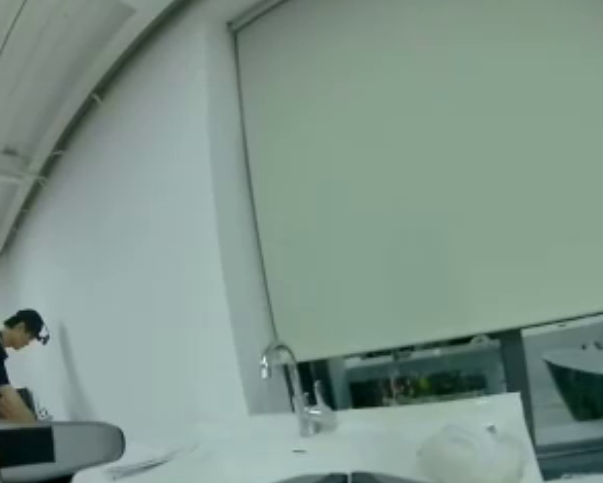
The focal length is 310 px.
| line length the spot at pixel x=414, y=475 to the spot at pixel x=192, y=414 (centimeters) | 86.3 |
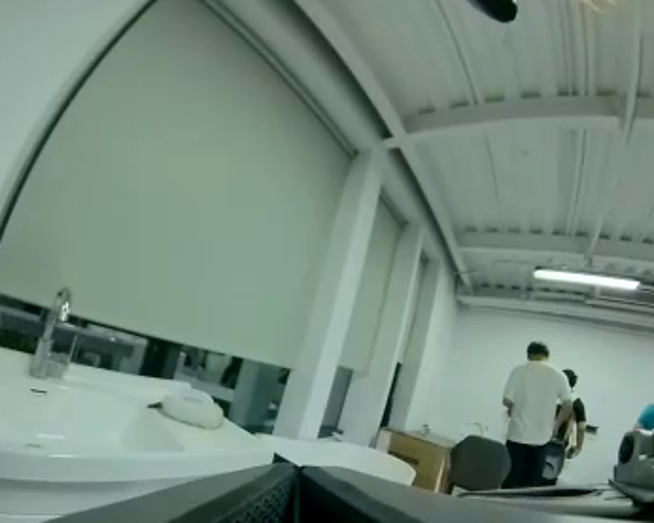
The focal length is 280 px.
| line length the spot at pixel x=172, y=170 to the spot at pixel x=174, y=216 (centimeters) | 18.7 |
